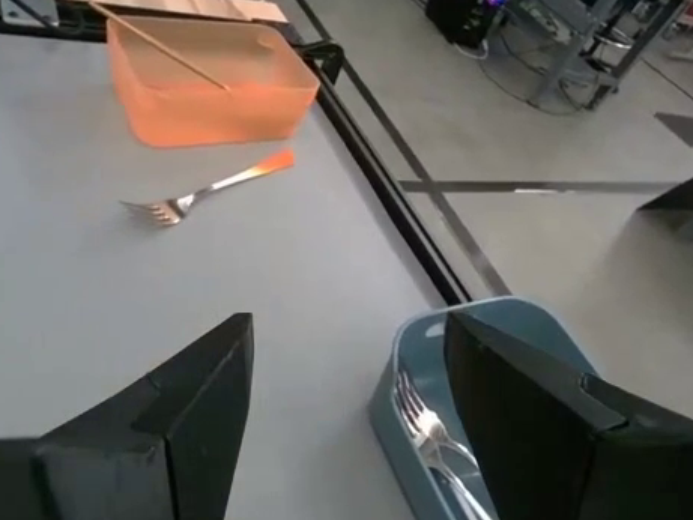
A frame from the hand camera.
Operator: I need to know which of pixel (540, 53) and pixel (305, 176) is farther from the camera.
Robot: pixel (540, 53)
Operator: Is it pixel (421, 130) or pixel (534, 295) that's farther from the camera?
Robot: pixel (421, 130)
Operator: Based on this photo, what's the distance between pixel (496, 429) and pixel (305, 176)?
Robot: 0.43 m
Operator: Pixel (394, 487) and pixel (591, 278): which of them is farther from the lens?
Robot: pixel (591, 278)
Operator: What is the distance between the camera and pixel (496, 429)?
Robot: 0.09 m
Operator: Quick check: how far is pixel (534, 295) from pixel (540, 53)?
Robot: 2.25 m
